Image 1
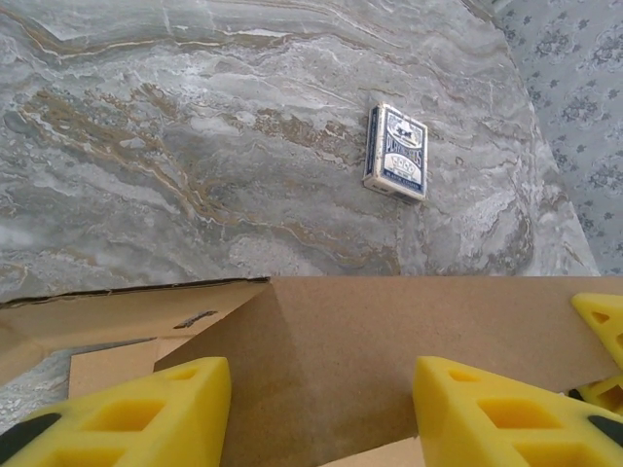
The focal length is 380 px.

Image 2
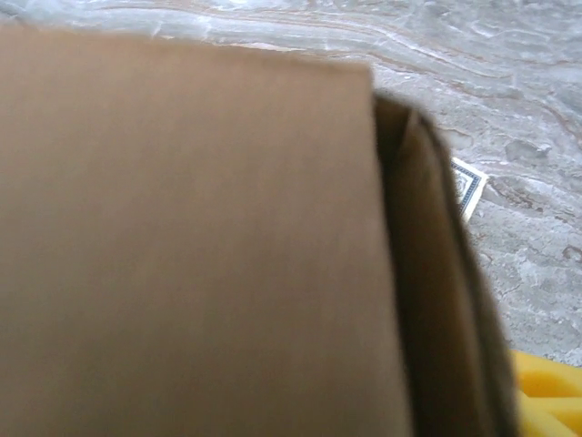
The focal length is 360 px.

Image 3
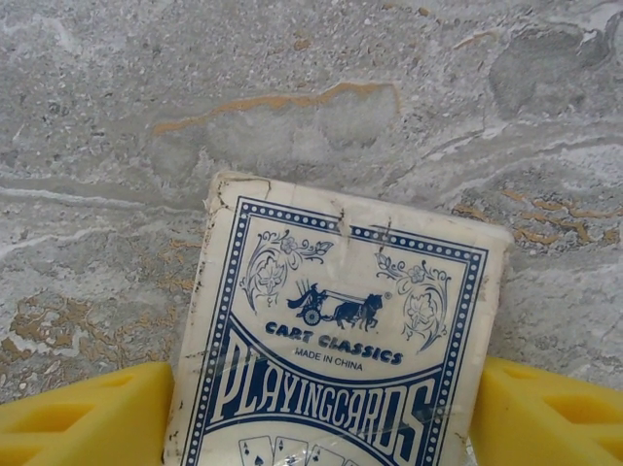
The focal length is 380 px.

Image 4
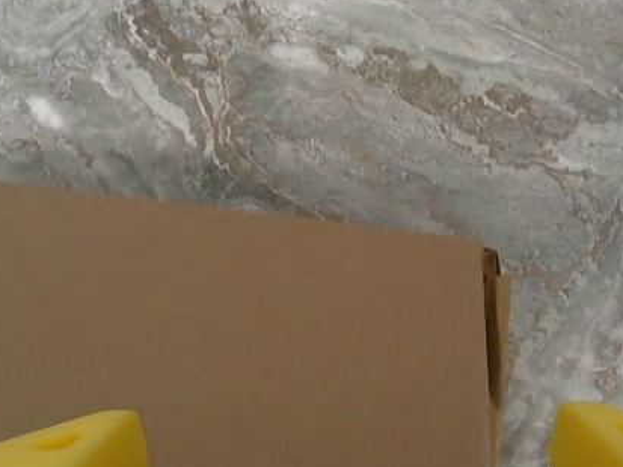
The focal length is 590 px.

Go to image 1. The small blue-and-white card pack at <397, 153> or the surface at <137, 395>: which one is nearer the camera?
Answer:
The surface at <137, 395>
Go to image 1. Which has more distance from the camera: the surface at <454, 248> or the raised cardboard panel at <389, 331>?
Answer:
The surface at <454, 248>
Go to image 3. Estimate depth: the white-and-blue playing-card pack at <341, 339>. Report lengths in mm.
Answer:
Around 77 mm
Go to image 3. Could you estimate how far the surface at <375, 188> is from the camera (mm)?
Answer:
Around 101 mm
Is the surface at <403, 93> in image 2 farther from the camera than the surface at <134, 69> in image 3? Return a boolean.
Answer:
True
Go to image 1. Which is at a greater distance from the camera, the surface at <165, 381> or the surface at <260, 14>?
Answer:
The surface at <260, 14>
